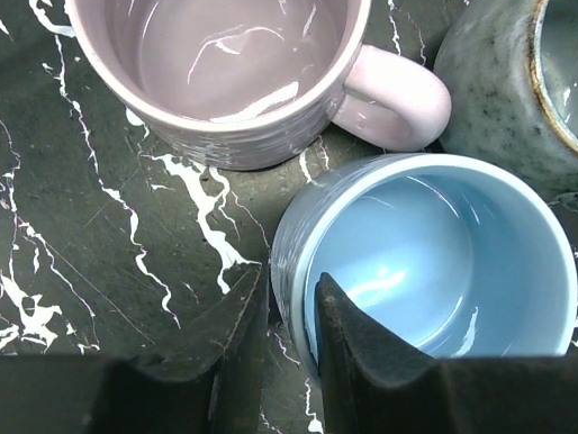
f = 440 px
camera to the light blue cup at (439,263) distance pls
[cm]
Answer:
19.9cm.
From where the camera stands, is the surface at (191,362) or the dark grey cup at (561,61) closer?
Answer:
The surface at (191,362).
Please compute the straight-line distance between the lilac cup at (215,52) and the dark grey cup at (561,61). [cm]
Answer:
16.1cm.
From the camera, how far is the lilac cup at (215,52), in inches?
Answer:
8.1in.
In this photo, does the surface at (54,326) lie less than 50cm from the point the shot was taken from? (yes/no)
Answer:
Yes.
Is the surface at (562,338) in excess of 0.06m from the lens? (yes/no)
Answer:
Yes.
